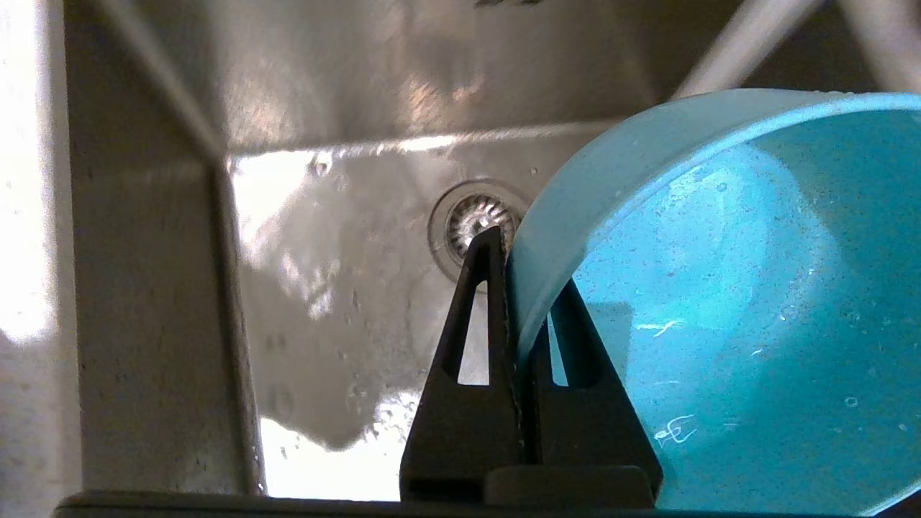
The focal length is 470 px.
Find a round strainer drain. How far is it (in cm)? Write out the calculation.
Pixel: (481, 206)
Endpoints: (430, 247), (521, 197)
Span in pixels = sqrt((521 - 430)**2 + (247 - 197)**2) = 104 px
Real span ~ 10.5 cm
Distance = focal length * real span / span in pixels = 470 * 10.5 / 104 = 47.5 cm
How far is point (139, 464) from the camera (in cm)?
21.5
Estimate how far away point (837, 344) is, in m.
0.141
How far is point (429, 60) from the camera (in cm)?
35.4
